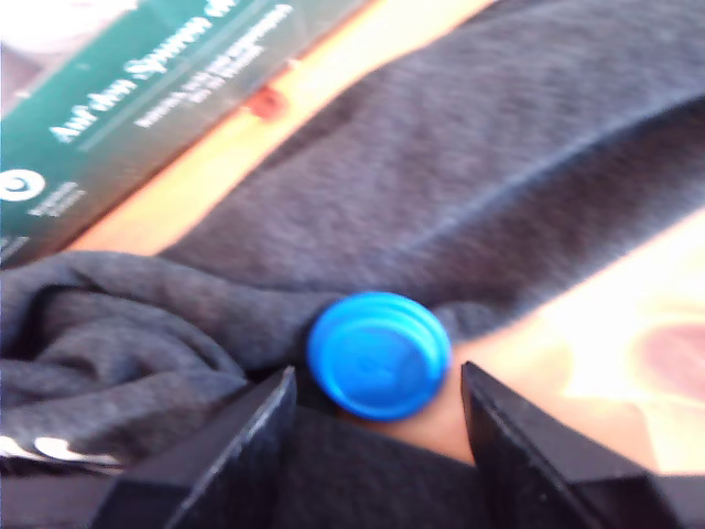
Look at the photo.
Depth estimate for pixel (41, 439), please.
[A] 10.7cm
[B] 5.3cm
[A] 10.7cm
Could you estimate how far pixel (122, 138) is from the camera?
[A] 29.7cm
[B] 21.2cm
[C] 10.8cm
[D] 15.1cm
[D] 15.1cm
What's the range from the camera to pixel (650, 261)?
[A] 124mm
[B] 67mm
[A] 124mm
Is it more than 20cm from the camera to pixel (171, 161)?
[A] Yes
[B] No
[B] No
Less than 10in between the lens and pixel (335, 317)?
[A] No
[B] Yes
[B] Yes
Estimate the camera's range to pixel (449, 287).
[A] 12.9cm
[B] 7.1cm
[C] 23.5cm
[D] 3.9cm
[A] 12.9cm
